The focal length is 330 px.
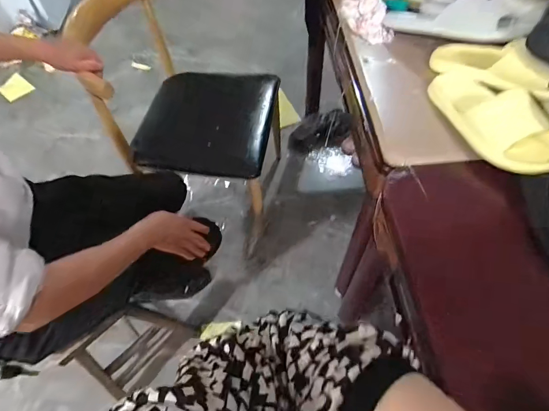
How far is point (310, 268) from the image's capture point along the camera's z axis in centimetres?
125.5

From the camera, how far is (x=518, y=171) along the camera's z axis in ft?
1.58

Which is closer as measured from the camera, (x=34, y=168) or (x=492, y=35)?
(x=492, y=35)

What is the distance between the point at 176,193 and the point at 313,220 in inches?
22.67

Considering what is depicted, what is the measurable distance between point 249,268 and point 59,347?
0.67 meters

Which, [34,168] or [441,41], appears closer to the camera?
[441,41]

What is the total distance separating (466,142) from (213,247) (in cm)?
60.6

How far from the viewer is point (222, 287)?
124.1 cm

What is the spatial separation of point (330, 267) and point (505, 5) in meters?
0.97

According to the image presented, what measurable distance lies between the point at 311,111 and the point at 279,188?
1.385ft

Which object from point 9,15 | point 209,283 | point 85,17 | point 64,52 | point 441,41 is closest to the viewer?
point 441,41

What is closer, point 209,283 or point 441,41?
point 441,41

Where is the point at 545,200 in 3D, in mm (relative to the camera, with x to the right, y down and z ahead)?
(373, -7, 441)

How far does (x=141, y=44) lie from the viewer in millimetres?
2223

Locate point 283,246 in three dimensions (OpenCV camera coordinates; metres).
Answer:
(0.039, 0.161, 1.342)

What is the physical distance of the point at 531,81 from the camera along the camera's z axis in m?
0.53

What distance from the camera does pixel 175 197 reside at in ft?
3.45

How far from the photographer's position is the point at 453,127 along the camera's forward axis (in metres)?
0.56

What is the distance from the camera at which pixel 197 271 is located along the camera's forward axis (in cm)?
123.8

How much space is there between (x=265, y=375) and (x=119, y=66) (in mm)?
2507

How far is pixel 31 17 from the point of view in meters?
1.98

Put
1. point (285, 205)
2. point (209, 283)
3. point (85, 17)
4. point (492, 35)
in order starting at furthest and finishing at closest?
point (285, 205) → point (209, 283) → point (85, 17) → point (492, 35)

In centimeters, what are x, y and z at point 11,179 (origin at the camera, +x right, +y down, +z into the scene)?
(-45.3, -4.6, 60.0)
